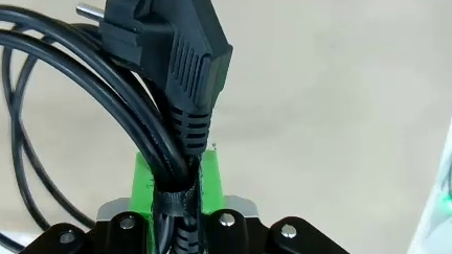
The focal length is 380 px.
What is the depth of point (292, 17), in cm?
27.7
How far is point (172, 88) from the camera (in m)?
0.125
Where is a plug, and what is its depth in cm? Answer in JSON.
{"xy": [161, 30], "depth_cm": 11.4}
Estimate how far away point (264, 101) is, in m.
0.306
